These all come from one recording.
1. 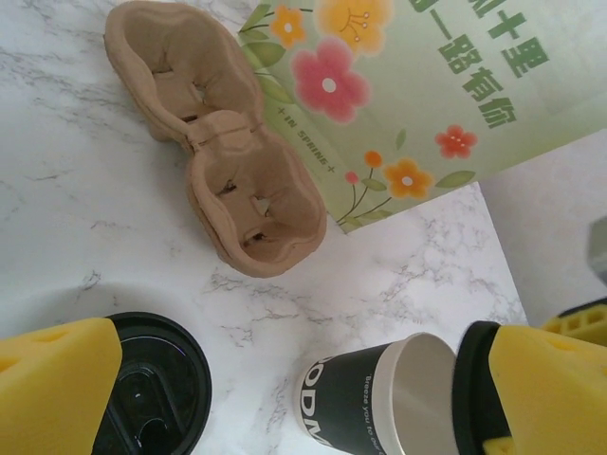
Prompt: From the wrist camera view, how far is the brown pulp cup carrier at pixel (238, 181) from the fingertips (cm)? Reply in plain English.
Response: roughly 22.9 centimeters

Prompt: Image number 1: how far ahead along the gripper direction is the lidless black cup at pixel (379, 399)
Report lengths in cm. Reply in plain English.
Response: Close to 7.2 centimeters.

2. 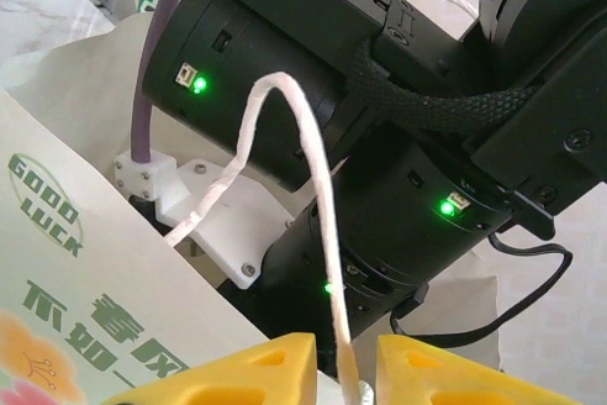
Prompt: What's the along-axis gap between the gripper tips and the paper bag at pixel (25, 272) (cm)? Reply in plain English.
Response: It's 6.2 centimeters.

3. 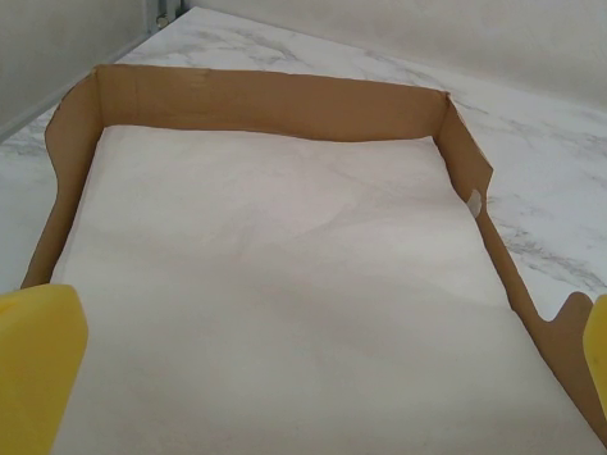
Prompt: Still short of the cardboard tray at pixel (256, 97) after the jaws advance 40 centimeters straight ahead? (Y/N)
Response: N

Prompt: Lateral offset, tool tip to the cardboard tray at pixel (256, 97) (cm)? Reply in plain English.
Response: Should be 4.8 centimeters left.

